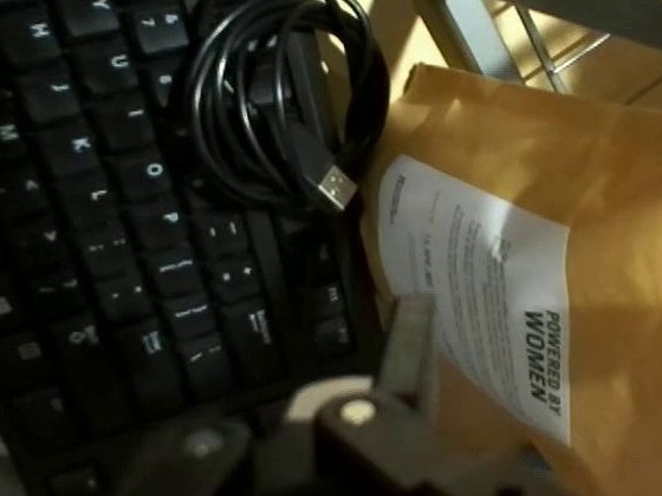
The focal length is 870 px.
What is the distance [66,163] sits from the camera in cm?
31.2

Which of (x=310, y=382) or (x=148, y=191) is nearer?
(x=148, y=191)

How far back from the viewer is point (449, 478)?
93 mm

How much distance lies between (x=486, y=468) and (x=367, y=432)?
2.1 centimetres

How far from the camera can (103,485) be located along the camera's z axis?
0.360 metres

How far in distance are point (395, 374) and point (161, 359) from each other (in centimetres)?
23.1

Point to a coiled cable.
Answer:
(274, 86)

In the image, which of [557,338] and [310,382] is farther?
[310,382]

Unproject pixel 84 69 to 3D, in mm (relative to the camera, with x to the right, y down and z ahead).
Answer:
(-78, -58, 302)

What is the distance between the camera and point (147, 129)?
0.314m

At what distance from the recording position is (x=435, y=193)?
0.958ft

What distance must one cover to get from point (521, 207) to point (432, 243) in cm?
5.0

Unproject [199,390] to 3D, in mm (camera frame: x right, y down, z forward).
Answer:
(-49, 55, 356)

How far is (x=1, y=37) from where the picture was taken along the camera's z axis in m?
0.294

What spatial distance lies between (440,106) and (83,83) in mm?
121

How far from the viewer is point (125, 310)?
0.336 metres

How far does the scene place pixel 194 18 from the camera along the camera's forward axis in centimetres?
30.6

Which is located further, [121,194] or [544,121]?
[121,194]

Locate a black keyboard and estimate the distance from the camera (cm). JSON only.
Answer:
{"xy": [86, 99], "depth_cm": 30.9}
